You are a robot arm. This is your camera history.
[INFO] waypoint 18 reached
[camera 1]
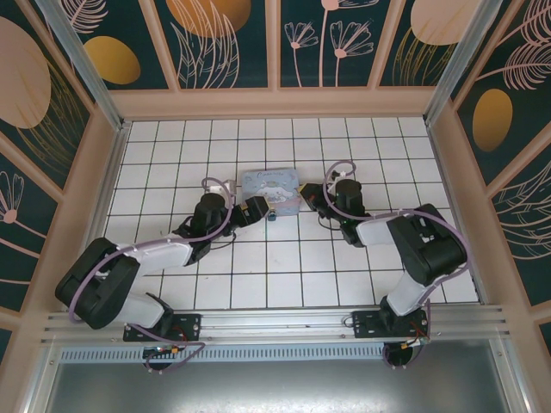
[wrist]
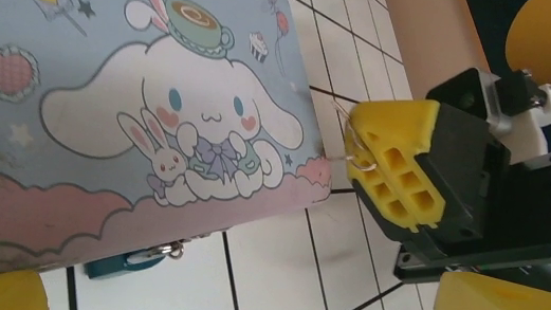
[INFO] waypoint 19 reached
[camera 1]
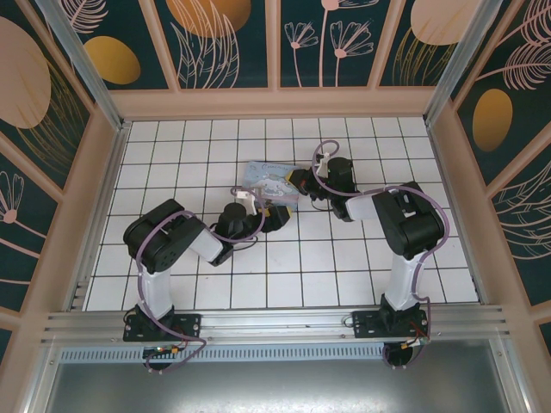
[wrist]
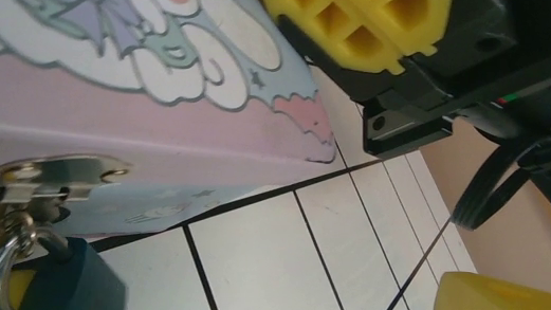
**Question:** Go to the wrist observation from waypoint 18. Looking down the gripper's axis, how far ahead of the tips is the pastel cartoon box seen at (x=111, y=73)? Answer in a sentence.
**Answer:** Ignoring sideways offset, the pastel cartoon box seen at (x=111, y=73) is ahead of the fingertips along the gripper's axis by 5.4 cm.

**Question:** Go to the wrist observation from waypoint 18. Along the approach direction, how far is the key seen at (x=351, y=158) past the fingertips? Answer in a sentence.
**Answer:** The approach-axis offset between the TCP and the key seen at (x=351, y=158) is 11.7 cm.

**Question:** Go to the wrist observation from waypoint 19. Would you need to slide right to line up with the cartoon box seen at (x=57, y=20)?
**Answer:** no

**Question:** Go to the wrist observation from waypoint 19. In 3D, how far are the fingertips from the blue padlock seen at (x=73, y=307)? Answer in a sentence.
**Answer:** Distance from the claw tips to the blue padlock seen at (x=73, y=307) is estimated at 3.5 cm.

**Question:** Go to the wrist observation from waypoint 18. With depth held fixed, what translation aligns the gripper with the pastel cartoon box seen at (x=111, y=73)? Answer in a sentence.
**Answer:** For the TCP to aim directly at the pastel cartoon box seen at (x=111, y=73), the required in-plane correction is 3.9 cm left and 3.4 cm up.

